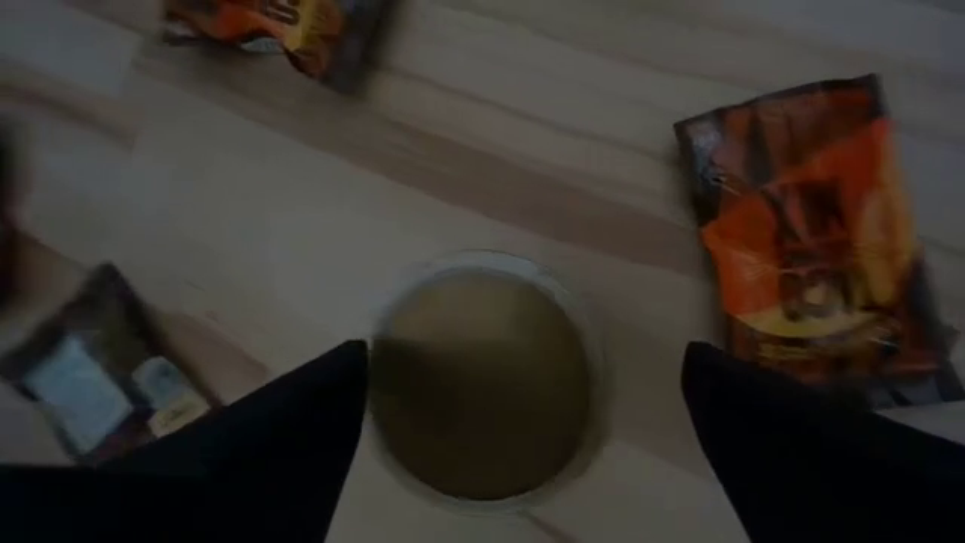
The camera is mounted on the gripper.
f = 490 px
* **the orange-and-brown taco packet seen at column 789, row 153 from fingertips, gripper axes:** Right 10.4 cm, then up 3.4 cm, then forward 9.4 cm
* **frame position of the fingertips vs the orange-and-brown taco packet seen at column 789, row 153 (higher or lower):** Lower
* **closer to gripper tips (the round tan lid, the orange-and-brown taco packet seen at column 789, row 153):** The round tan lid
